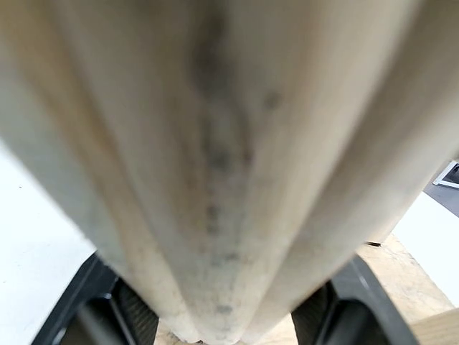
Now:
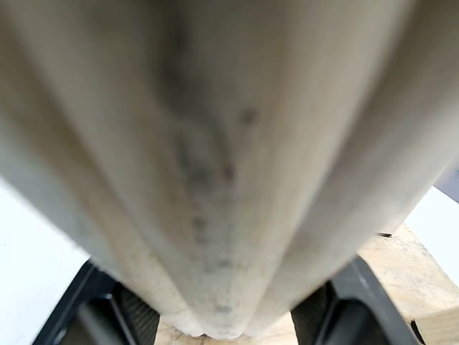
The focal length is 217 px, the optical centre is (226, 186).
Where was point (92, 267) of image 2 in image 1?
on the gripper
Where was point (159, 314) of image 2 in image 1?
on the gripper
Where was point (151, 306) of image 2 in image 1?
on the gripper
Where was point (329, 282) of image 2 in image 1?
on the gripper
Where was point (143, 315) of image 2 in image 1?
on the gripper
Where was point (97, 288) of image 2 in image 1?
on the gripper
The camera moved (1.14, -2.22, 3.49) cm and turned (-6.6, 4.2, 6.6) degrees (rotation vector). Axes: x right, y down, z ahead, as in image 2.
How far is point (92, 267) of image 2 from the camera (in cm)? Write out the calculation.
In image 1: it moves with the camera, so can't triangulate
Depth ~ 6.0 cm
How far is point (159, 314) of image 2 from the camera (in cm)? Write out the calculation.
In image 1: it moves with the camera, so can't triangulate
Depth ~ 7.4 cm
